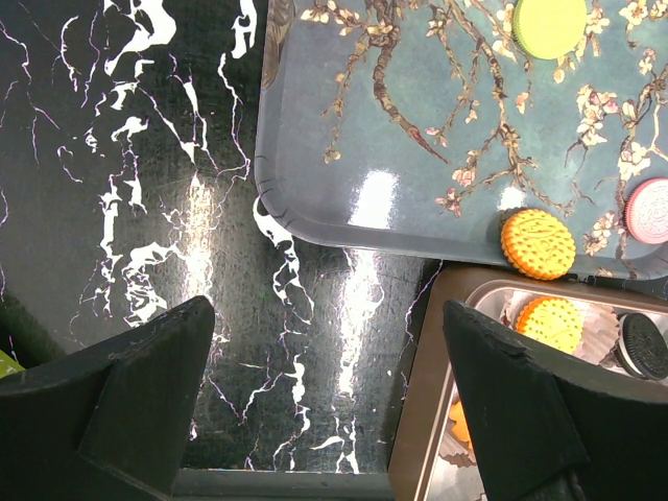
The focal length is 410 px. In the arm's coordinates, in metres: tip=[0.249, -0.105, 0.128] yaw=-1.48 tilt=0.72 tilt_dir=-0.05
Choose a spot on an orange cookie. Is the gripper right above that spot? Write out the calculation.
Orange cookie: at (537, 242)
Going straight down, the gripper lands at: (310, 255)
Gap right in the picture ≈ 0.139 m
Gap up in the picture ≈ 0.011 m
Picture right, in the arm's axes = (cos(yaw), sin(yaw)) = (cos(-1.48), sin(-1.48)) = (0.091, -0.996)
Picture up, in the arm's axes = (-sin(yaw), cos(yaw)) = (0.996, 0.091)
Move = gap right · picture right + gap up · picture up = 0.139 · (0.091, -0.996) + 0.011 · (0.996, 0.091) = (0.024, -0.137) m
Goal = tip + move = (0.249, -0.105) + (0.024, -0.137) = (0.273, -0.242) m
Length of the move = √(0.024² + (-0.137)²) = 0.139 m
Lined up (within 0.02 m)? 0.139 ≥ 0.02, so no
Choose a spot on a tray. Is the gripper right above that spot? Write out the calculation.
Tray: at (367, 96)
Going straight down, the gripper lands at: (310, 255)
Gap right in the picture ≈ 0.034 m
Gap up in the picture ≈ 0.098 m
Picture right, in the arm's axes = (cos(yaw), sin(yaw)) = (cos(-1.48), sin(-1.48)) = (0.091, -0.996)
Picture up, in the arm's axes = (-sin(yaw), cos(yaw)) = (0.996, 0.091)
Move = gap right · picture right + gap up · picture up = 0.034 · (0.091, -0.996) + 0.098 · (0.996, 0.091) = (0.101, -0.025) m
Goal = tip + move = (0.249, -0.105) + (0.101, -0.025) = (0.350, -0.130) m
Length of the move = √(0.101² + (-0.025)²) = 0.104 m
Lined up (within 0.02 m)? 0.104 ≥ 0.02, so no
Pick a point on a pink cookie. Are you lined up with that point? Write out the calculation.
Pink cookie: at (648, 203)
Going straight down, the gripper lands at: (310, 255)
Gap right in the picture ≈ 0.229 m
Gap up in the picture ≈ 0.036 m
Picture right, in the arm's axes = (cos(yaw), sin(yaw)) = (cos(-1.48), sin(-1.48)) = (0.091, -0.996)
Picture up, in the arm's axes = (-sin(yaw), cos(yaw)) = (0.996, 0.091)
Move = gap right · picture right + gap up · picture up = 0.229 · (0.091, -0.996) + 0.036 · (0.996, 0.091) = (0.057, -0.225) m
Goal = tip + move = (0.249, -0.105) + (0.057, -0.225) = (0.306, -0.330) m
Length of the move = √(0.057² + (-0.225)²) = 0.232 m
Lined up (within 0.02 m)? 0.232 ≥ 0.02, so no
